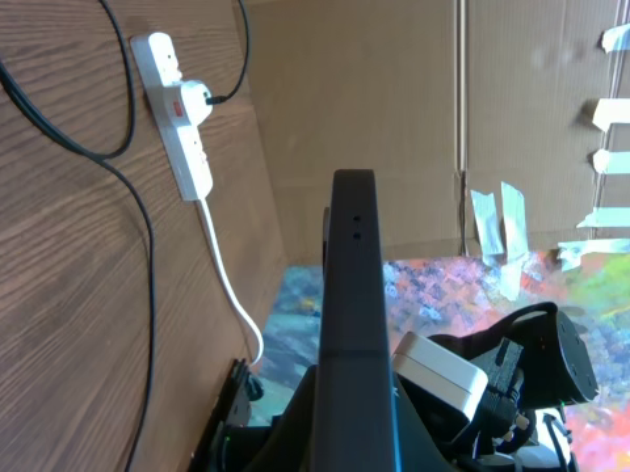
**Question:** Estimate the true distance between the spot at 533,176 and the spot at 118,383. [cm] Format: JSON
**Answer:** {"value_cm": 85.0}

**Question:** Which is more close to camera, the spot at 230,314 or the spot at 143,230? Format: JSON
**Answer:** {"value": "spot at 143,230"}

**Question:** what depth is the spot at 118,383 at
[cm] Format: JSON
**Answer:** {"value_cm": 44.1}

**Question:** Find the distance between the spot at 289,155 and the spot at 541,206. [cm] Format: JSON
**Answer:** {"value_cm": 57.6}

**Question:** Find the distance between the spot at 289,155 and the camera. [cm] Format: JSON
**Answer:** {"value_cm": 95.1}

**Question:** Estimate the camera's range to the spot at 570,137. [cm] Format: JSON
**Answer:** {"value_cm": 83.7}

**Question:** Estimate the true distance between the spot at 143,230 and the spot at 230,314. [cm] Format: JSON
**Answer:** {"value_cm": 26.0}

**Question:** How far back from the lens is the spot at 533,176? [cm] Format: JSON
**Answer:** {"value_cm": 88.6}

